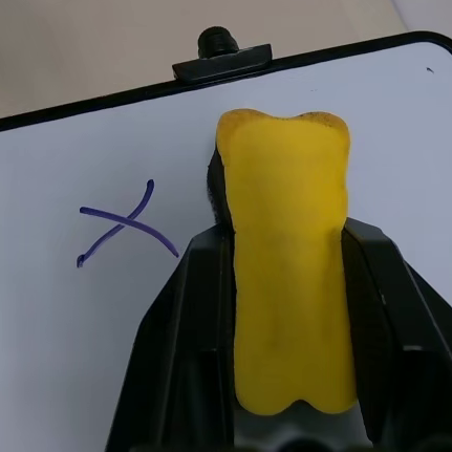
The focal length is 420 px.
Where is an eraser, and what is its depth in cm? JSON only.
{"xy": [288, 264], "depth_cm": 8.8}
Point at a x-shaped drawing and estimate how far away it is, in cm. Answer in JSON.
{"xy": [127, 223], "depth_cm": 11.3}
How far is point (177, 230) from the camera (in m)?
0.113
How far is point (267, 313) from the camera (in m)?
0.085
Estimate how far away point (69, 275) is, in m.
0.108
